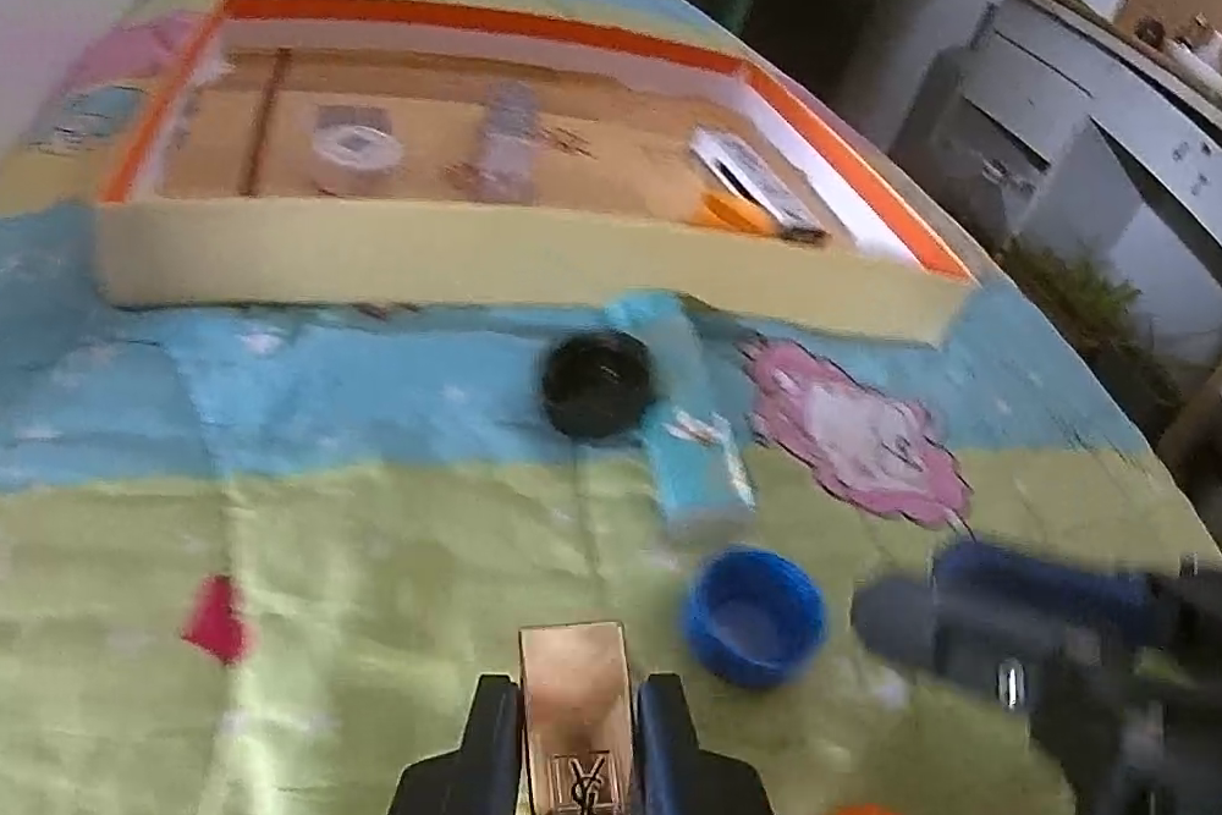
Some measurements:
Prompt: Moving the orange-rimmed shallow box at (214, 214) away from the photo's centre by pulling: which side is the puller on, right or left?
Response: left

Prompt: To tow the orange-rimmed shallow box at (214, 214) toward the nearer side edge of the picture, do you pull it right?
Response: no

